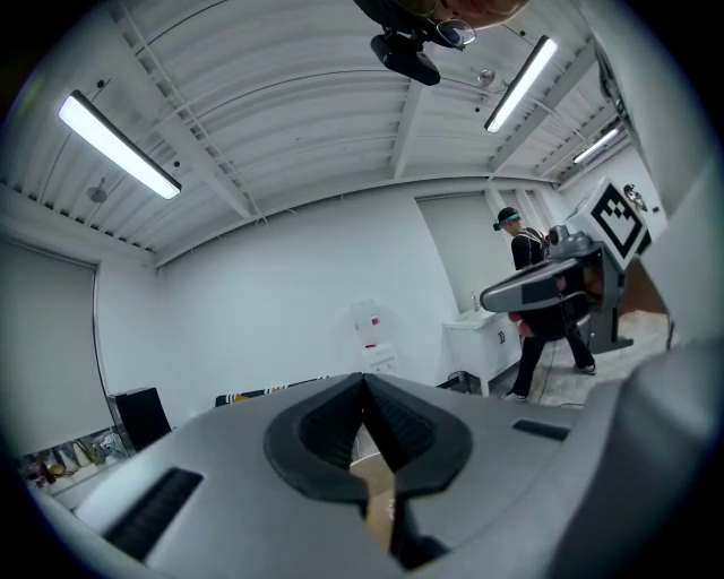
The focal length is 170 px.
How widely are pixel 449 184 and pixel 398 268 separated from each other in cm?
176.1

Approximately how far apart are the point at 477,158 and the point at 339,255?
2824 mm

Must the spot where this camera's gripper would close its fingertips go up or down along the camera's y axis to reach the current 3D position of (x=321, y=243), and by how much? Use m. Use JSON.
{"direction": "up", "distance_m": 0.626}

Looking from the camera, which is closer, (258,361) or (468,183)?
(258,361)

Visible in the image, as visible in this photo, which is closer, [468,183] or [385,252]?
[385,252]

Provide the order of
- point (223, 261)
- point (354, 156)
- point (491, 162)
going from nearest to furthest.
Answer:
1. point (354, 156)
2. point (223, 261)
3. point (491, 162)

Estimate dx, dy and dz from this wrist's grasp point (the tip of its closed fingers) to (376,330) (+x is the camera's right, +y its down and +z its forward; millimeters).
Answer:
(131, 356, 1557)

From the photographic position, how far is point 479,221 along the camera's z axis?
8.013 feet

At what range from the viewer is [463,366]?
174.0cm

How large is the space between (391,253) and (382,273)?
277mm

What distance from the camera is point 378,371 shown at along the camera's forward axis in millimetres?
1551

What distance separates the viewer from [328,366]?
1841 millimetres

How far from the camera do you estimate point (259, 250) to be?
79.15 inches

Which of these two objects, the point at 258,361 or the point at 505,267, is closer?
the point at 258,361

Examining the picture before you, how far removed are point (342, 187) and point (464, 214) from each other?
1980 mm

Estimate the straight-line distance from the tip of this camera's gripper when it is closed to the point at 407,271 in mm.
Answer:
2036

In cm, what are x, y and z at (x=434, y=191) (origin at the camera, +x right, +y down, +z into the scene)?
(113.9, -153.7, 234.6)

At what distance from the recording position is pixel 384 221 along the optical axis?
7.030ft

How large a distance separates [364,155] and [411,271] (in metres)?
1.550

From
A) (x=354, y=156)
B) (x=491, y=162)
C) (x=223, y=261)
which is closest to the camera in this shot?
(x=354, y=156)

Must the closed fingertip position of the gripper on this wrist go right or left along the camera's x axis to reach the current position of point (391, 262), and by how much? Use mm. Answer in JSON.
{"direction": "right", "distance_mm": 357}

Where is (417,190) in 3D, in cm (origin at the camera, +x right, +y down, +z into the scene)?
(83.0, -147.7, 227.0)

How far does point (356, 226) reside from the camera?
2109mm

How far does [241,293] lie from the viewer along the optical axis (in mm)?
1915

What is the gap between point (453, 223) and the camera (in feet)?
7.775

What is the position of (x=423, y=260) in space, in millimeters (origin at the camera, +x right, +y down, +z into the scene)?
(782, -370, 2088)

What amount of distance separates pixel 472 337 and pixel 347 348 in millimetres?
1338
